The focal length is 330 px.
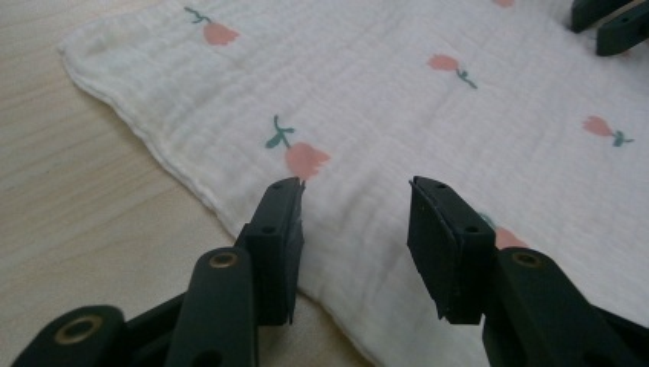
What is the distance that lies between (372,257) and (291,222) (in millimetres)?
30

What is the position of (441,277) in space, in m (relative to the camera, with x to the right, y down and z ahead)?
(0.027, 0.022, 0.075)

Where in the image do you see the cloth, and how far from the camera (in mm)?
(429, 107), 153 mm

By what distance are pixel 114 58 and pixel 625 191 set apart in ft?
0.747

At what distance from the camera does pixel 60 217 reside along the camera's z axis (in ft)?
0.328

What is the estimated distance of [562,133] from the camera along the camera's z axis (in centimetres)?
16.4

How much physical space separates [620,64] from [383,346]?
0.240 m

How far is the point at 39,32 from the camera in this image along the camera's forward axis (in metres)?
0.132

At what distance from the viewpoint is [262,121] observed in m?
0.133

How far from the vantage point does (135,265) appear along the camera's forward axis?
0.098m

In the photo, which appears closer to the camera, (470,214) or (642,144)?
(470,214)

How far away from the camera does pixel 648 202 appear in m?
0.146

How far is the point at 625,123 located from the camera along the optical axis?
0.581 ft

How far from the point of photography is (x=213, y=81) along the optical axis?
13.9 cm

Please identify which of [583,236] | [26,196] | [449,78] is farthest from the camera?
[449,78]

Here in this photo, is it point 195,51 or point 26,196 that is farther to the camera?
point 195,51

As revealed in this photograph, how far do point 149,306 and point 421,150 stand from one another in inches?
4.25

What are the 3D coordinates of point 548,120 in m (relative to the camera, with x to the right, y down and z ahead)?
(0.115, -0.032, 0.167)
